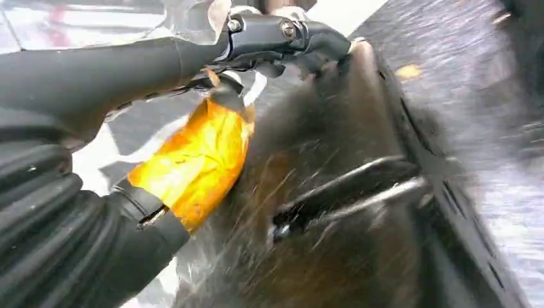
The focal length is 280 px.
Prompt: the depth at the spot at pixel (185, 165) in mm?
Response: 85 mm

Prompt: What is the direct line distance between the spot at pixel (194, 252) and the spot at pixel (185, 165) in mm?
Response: 29 mm

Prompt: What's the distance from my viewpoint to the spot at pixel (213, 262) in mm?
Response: 82 mm

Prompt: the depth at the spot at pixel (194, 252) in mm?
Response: 91 mm

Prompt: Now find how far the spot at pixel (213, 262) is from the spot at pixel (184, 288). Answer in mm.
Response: 14 mm

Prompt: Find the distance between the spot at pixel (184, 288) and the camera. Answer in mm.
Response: 86 mm

